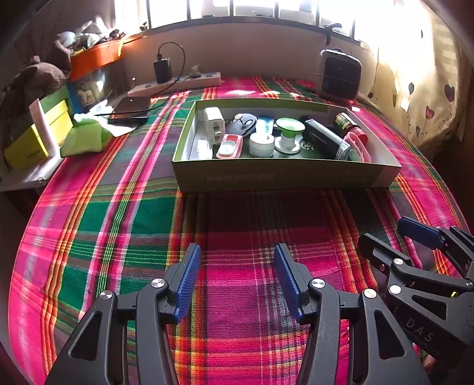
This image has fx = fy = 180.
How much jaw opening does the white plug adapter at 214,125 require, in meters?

0.022 m.

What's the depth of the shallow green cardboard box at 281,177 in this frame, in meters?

0.149 m.

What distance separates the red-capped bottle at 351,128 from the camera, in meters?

0.200 m.

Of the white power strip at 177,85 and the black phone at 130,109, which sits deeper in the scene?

The white power strip.

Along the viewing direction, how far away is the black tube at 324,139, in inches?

7.2 in.

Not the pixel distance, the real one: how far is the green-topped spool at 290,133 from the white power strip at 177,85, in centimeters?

36.1 cm.

